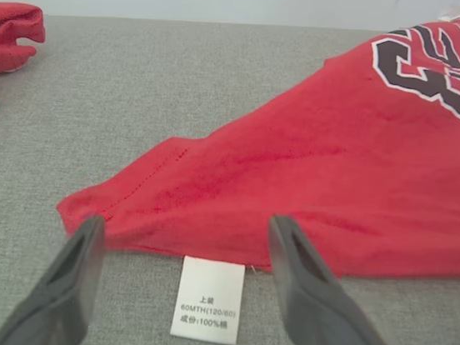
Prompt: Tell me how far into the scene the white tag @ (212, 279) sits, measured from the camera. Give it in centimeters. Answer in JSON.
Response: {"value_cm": 17.4}

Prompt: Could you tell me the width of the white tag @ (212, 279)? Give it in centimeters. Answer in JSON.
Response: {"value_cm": 2.6}

